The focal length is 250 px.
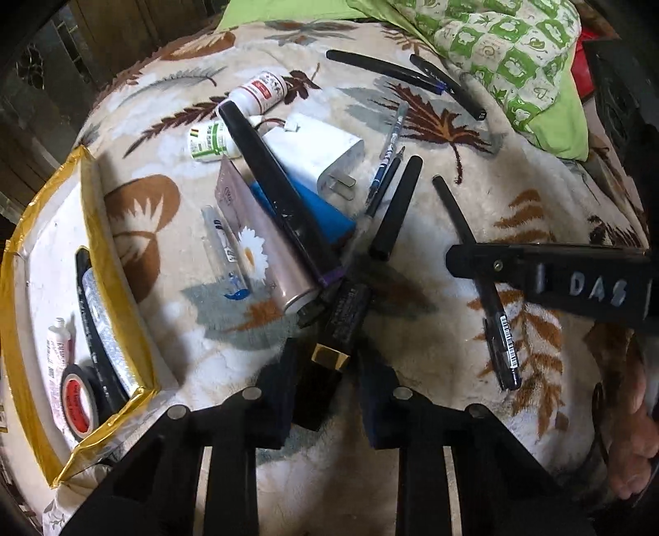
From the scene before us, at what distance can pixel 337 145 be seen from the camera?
0.136m

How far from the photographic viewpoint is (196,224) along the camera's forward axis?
0.150 m

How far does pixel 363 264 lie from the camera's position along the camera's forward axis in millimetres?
136

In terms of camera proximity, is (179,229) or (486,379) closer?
(486,379)

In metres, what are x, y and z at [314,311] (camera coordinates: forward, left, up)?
(0.121, 0.006, -0.016)

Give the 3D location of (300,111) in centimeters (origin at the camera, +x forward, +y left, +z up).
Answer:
(18.0, 2.2, 14.1)

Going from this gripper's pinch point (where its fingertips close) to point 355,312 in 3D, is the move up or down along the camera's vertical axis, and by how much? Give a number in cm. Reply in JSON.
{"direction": "up", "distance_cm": 1.9}

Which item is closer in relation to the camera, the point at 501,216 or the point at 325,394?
the point at 325,394

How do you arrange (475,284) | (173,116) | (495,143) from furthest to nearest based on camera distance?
(173,116) > (495,143) > (475,284)

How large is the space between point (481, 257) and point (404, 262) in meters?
0.044

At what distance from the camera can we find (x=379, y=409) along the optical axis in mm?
73

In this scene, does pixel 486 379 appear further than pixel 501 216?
No

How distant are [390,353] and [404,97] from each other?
226 millimetres

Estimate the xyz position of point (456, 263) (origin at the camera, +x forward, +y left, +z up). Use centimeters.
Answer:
(12.6, -7.1, 0.8)

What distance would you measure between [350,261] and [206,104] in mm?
226

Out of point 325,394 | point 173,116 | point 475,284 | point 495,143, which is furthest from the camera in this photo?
point 173,116

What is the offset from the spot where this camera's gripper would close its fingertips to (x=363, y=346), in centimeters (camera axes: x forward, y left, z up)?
(-1.4, -1.7, 0.2)

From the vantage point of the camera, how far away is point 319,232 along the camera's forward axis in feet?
0.388

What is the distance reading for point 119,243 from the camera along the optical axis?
0.145 m

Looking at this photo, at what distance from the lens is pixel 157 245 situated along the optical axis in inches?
5.70

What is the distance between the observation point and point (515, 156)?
0.142 metres

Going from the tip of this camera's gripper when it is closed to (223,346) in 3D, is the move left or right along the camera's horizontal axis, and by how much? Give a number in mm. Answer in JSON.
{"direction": "left", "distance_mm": 55}

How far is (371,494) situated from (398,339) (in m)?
0.088

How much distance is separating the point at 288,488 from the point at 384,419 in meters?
0.082

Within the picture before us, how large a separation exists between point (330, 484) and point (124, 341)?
12.6 cm

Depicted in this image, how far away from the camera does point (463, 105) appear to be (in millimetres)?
183

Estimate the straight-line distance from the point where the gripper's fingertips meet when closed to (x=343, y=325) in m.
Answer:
0.024
